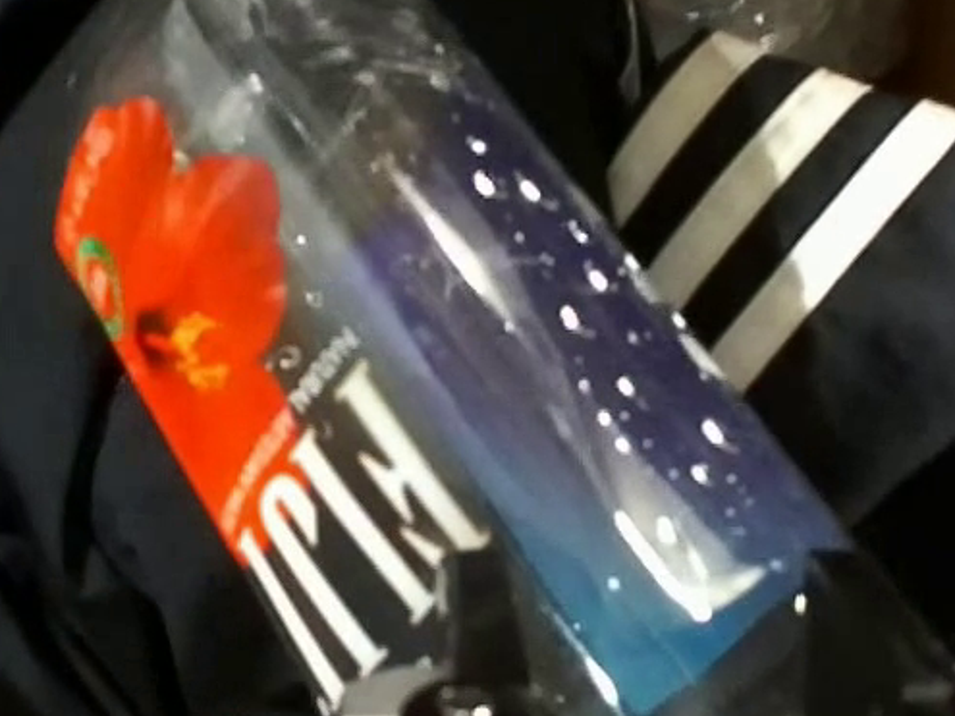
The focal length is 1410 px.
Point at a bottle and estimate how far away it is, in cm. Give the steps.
Pixel: (425, 379)
Edge pixels: (285, 641), (683, 332)
Size in pixels = √((683 − 285)² + (641 − 332)²) = 504 px
True size ≈ 7.0 cm
Depth = focal length × true size / size in pixels = 1410 × 7.0 / 504 = 19.6 cm
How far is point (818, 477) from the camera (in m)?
0.267
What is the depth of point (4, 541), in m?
0.301
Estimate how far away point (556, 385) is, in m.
0.181
